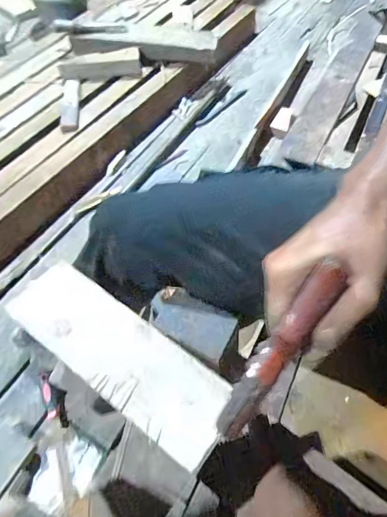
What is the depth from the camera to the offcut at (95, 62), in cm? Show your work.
Edges: (59, 73), (141, 60)
True size across the line of sight ≈ 30.9 cm
Size in pixels = √((141 − 59)² + (73 − 60)²) = 83 px
Focal length ≈ 370 px
Distance from the camera = focal length × true size ÷ size in pixels = 370 × 30.9 ÷ 83 = 137.7 cm
